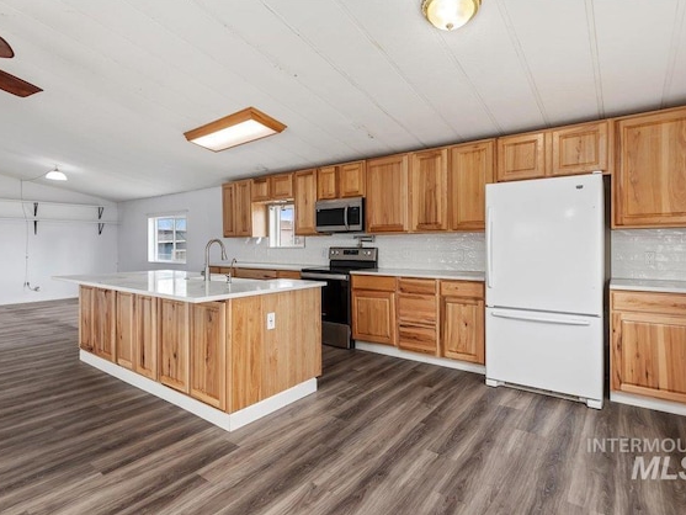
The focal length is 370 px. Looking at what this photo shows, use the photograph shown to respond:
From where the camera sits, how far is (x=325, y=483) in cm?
187

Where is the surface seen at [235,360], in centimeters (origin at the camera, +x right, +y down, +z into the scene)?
(-70, 67, 247)

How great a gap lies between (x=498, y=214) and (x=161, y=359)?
2.93 metres

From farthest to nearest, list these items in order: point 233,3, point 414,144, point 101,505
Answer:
1. point 414,144
2. point 233,3
3. point 101,505

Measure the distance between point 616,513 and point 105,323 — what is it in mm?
4073

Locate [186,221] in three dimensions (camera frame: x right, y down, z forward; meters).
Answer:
(-3.02, -0.70, 7.36)

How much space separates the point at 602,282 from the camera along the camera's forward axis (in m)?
2.65

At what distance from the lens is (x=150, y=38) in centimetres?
252

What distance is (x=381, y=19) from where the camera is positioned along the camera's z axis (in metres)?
2.11

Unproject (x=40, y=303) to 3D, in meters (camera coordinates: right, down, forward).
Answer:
(-6.02, 0.92, 7.70)

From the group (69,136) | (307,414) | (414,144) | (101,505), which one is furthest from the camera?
(69,136)

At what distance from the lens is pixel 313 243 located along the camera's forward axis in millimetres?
5378

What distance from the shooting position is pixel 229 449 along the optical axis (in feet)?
7.26

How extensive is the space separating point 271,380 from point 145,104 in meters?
2.82

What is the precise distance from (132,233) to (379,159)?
23.0 ft

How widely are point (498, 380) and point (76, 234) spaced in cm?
913

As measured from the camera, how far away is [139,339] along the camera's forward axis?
3.20 m

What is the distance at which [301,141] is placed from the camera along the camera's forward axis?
4.06 m

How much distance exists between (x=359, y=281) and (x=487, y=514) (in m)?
2.75

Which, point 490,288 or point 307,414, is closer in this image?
point 307,414

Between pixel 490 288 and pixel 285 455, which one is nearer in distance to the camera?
pixel 285 455

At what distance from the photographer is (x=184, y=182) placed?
21.4 feet
